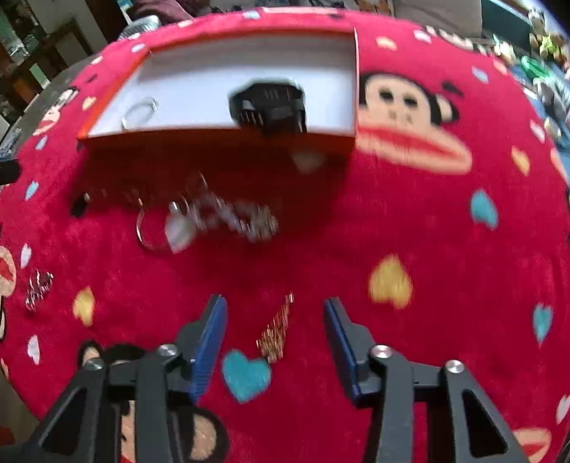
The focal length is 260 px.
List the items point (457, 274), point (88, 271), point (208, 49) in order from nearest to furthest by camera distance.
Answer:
1. point (457, 274)
2. point (88, 271)
3. point (208, 49)

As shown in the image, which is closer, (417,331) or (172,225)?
(417,331)

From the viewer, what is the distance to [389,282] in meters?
0.15

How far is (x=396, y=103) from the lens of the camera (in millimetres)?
212

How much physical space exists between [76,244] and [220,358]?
0.17 m

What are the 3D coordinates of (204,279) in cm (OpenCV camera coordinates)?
(-5.3, 3.2, 16.1)

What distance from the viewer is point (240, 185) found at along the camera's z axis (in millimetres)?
187

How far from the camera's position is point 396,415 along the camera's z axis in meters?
0.05

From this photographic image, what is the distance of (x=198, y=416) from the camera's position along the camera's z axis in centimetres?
12.5

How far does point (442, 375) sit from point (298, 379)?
0.09 metres

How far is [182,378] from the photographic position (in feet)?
0.21

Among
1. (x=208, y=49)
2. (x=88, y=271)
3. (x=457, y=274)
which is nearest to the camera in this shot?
(x=457, y=274)

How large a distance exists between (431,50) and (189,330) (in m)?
0.43

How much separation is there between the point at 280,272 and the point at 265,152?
0.318ft

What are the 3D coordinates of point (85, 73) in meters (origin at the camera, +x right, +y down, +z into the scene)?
(-0.436, -0.354, 0.354)

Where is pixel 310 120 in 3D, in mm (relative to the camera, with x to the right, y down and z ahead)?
(22, -95, 205)

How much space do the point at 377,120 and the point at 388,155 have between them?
42 millimetres

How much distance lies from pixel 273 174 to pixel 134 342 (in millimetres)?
161

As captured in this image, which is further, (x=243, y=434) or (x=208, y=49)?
(x=208, y=49)

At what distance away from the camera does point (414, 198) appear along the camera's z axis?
17.0cm

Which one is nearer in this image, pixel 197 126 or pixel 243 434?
pixel 243 434

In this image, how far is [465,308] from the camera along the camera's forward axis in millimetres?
137

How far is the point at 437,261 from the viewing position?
15.1 centimetres
